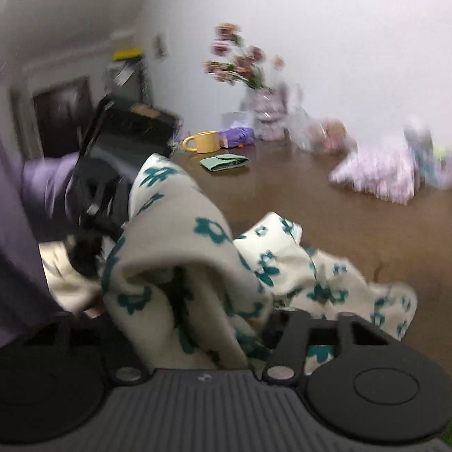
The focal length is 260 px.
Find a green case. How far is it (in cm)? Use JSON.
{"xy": [222, 162], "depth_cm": 68.7}
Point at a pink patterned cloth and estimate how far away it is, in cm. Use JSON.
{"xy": [382, 169], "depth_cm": 39.6}
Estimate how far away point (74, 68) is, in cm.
263.3
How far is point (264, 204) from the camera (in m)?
0.43
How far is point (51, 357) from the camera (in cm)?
5.5
